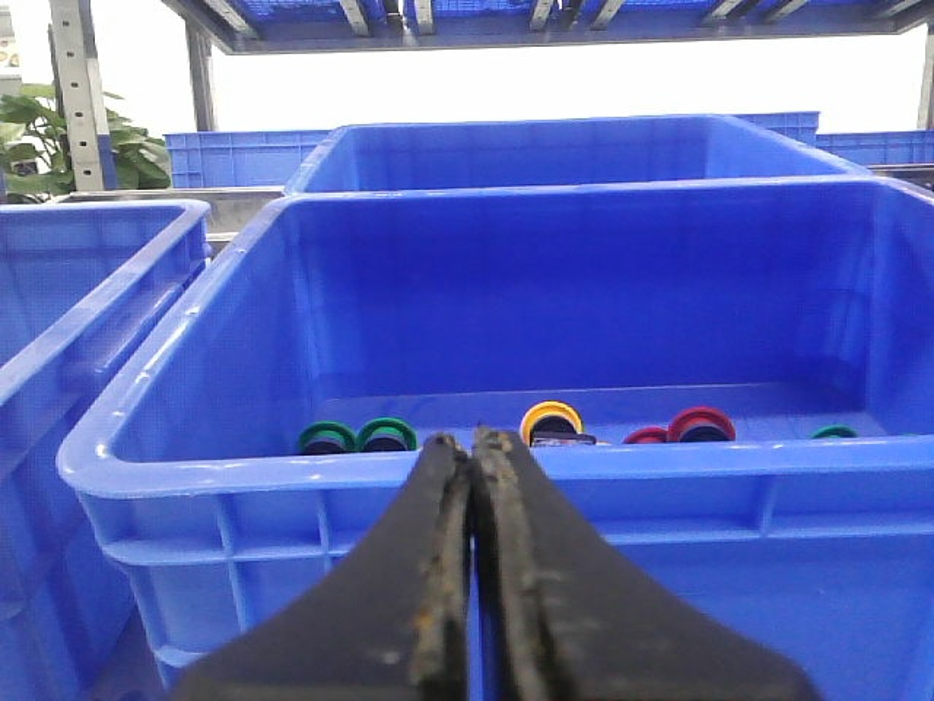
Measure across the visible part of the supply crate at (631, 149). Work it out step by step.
Actual span ~ 43.0 cm
Opposite edges: (307, 159), (805, 145)
Span in the image = sqrt((805 - 307)**2 + (159 - 145)**2) = 498 px
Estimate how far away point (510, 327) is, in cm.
53.0
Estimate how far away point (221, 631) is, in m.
0.235
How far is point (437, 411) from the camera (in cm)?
53.0
